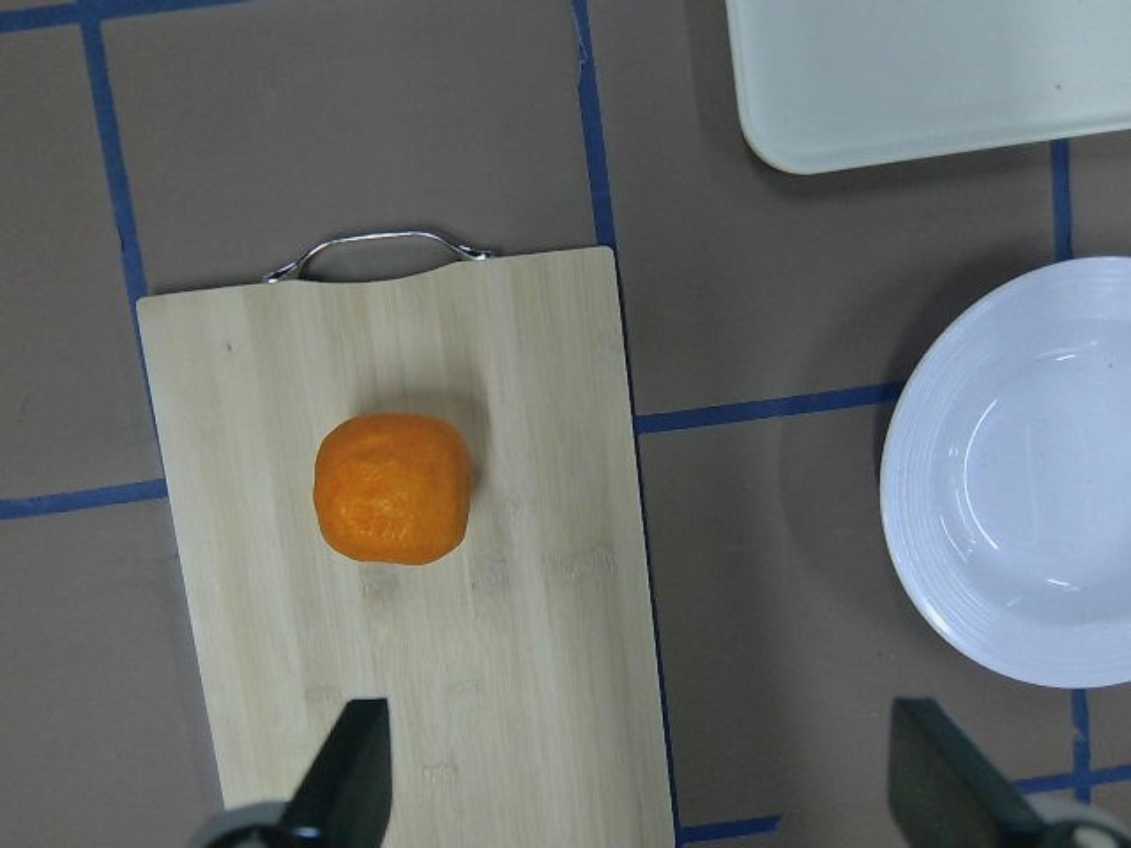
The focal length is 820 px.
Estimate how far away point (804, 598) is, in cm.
45.5
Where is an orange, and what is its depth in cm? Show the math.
Location: (391, 472)
Edges: (315, 483), (469, 493)
Span in the image = sqrt((469 - 315)^2 + (493 - 483)^2) = 154 px
Physical span ≈ 6.8 cm
Distance = focal length * physical span / span in the image = 820 * 6.8 / 154 = 36.2 cm
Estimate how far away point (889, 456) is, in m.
0.417
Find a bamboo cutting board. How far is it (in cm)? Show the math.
Location: (508, 652)
Edges: (188, 595), (642, 546)
Span in the image = sqrt((642 - 188)^2 + (595 - 546)^2) = 457 px
Physical span ≈ 24.0 cm
Distance = focal length * physical span / span in the image = 820 * 24.0 / 457 = 43.1 cm
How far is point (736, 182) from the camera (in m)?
0.424
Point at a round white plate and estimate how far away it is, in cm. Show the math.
Location: (1008, 449)
Edges: (1005, 285), (1005, 673)
Span in the image = 673 - 285 = 388 px
Physical span ≈ 20.3 cm
Distance = focal length * physical span / span in the image = 820 * 20.3 / 388 = 42.9 cm
